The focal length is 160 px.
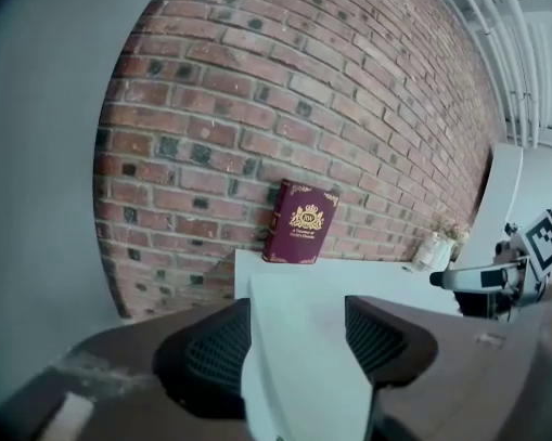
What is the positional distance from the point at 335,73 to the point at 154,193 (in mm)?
539

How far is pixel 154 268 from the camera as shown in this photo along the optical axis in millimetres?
408

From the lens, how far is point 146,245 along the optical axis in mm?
379

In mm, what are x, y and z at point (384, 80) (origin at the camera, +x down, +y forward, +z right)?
(-432, 337, 322)

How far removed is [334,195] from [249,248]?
0.27 metres

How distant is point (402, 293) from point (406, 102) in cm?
65.7

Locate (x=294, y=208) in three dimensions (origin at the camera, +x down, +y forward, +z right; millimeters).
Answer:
(-28, 382, 43)

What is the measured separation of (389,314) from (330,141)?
42.7 centimetres

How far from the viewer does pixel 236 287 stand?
1.058 ft

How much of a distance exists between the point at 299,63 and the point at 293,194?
0.33 meters

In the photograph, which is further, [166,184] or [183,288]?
[183,288]

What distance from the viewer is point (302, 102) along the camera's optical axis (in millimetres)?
334

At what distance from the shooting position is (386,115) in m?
0.38

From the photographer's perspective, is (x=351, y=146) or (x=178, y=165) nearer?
(x=178, y=165)

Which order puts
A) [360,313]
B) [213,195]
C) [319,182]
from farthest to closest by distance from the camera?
[319,182]
[213,195]
[360,313]

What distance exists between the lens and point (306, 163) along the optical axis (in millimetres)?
396

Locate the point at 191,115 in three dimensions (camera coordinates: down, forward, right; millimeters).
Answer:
(-223, 297, -187)

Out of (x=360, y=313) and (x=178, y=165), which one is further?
(x=178, y=165)

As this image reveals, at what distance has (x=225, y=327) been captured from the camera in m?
0.07

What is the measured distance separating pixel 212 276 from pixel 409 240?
847 millimetres

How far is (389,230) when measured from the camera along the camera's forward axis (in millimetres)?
570

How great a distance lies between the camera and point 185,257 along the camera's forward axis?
0.42 meters

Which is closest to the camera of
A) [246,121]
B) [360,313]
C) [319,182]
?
[360,313]
